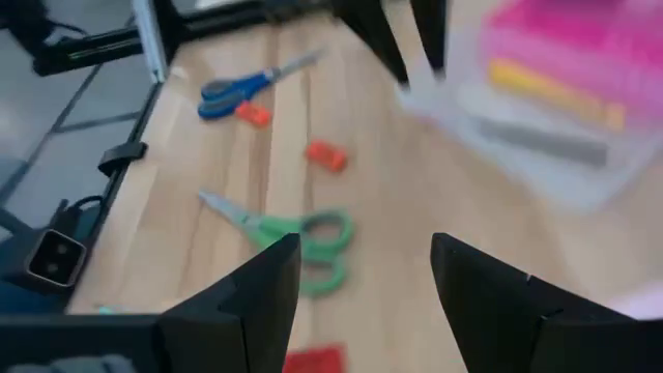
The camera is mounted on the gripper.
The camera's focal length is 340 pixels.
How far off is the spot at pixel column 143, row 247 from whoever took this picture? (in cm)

32.4

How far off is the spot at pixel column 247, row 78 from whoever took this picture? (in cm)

44.8

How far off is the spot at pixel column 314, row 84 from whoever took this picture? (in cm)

42.6

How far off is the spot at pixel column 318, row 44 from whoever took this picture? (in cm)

48.5

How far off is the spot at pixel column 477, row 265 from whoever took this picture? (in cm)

7.9

